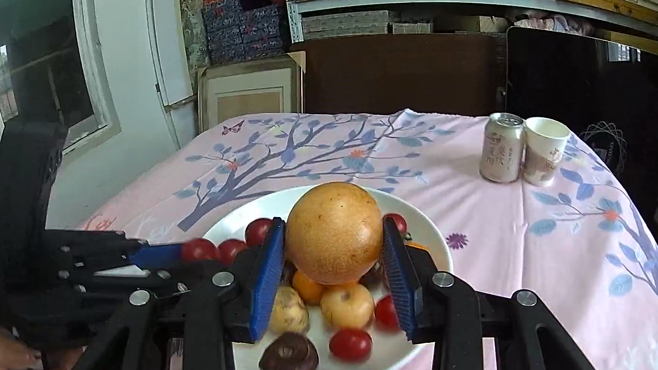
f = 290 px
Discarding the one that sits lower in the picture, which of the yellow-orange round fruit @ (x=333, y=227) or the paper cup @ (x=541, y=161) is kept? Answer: the paper cup
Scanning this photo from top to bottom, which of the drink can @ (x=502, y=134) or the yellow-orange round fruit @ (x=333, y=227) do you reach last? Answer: the yellow-orange round fruit
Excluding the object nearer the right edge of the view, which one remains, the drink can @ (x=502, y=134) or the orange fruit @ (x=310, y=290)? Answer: the orange fruit
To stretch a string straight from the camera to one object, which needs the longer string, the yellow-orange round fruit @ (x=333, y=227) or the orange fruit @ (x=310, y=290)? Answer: the orange fruit
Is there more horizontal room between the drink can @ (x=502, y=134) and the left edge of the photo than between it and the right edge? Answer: yes
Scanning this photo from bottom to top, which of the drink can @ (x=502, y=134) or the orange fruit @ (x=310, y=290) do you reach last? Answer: the drink can
